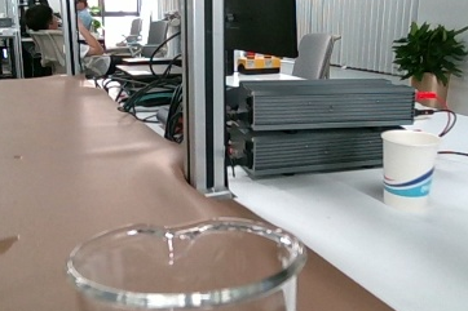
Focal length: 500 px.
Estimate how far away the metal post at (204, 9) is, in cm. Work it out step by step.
True size ≈ 4.6 cm
Edges: (182, 9), (223, 9)
Size in the image = 223 - 182 = 41 px
Distance from the camera = focal length · true size / size in the image = 500 · 4.6 / 41 = 56.1 cm
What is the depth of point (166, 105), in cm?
122.4
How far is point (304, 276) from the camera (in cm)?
42.3
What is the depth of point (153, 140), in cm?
85.3
